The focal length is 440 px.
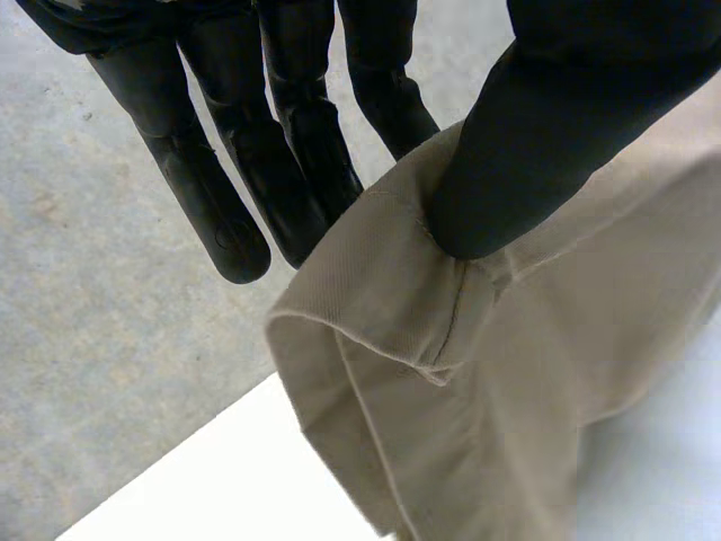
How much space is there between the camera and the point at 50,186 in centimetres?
61.9

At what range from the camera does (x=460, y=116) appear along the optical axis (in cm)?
91.1

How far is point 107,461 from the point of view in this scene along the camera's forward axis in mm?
675

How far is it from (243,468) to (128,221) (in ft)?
1.306

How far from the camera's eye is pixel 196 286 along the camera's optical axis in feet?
2.339

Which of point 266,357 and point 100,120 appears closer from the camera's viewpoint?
point 100,120

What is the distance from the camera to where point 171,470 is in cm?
66.0

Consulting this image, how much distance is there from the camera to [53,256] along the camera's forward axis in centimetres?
62.7

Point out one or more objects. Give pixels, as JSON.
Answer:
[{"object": "cloth", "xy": [506, 373]}]

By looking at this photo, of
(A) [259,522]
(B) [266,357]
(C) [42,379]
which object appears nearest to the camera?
(A) [259,522]

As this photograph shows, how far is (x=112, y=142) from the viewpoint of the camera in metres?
0.647

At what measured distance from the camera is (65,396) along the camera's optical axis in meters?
0.645

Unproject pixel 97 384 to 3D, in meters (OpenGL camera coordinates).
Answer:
(-0.398, -0.167, -0.662)

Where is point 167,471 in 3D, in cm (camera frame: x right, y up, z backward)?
(-29.4, -29.8, -66.4)

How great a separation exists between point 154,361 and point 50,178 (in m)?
0.304

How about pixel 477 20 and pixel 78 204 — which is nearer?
pixel 78 204

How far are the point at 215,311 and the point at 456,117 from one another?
60.8cm

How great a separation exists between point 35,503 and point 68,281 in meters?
0.327
